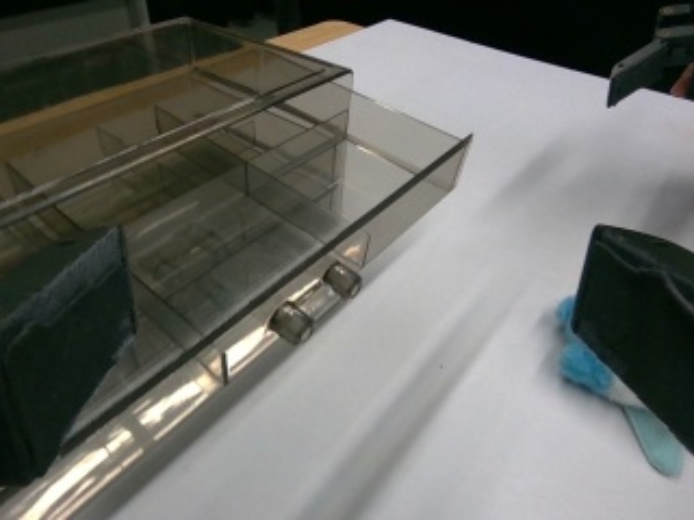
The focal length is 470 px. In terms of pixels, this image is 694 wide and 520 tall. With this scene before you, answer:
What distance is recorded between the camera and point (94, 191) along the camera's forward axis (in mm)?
160

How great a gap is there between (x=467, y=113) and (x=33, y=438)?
46.8cm

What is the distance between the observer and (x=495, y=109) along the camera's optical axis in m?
0.479

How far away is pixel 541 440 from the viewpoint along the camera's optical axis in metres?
0.214

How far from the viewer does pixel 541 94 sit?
20.26 inches

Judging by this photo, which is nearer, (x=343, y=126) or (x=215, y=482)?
(x=215, y=482)

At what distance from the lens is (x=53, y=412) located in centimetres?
6.3

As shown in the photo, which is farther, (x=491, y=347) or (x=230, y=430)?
(x=491, y=347)

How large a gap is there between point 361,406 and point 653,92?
1.735 feet

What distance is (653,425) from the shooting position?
22.0 centimetres

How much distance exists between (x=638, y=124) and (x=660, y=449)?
370 millimetres

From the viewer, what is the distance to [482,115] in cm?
46.6

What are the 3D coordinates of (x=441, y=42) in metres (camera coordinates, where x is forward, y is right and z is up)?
(0.615, 0.121, 0.283)

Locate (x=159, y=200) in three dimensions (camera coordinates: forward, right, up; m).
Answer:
(0.183, -0.075, 0.024)

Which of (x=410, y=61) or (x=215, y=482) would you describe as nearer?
(x=215, y=482)

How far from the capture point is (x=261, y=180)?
0.222 meters

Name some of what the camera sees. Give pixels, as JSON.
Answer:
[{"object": "plush", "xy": [586, 362]}]
